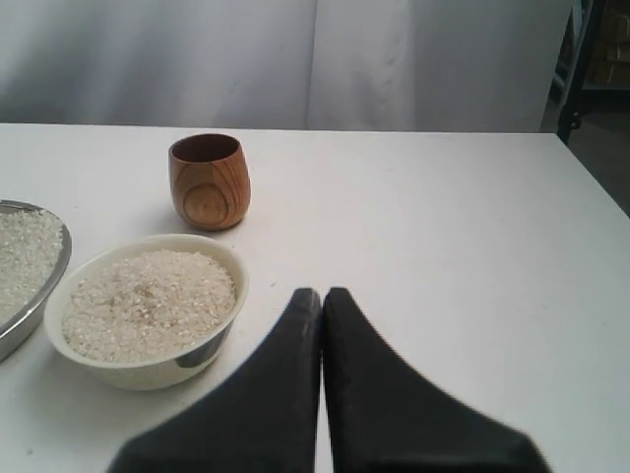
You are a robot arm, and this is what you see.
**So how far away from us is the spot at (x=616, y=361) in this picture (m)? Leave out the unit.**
0.347

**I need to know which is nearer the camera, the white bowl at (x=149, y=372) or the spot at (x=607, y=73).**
white bowl at (x=149, y=372)

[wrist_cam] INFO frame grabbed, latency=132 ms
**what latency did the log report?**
132 ms

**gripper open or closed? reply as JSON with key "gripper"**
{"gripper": "closed"}

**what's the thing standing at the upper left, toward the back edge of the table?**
It's a brown wooden cup.

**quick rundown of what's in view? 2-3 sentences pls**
A white tabletop with a pale bowl of rice-like grains on the left and a wooden cup behind it. A metal dish with similar grains is cut off by the left edge. Dark gripper fingers come in from the bottom, and a grey panel stands behind the table.

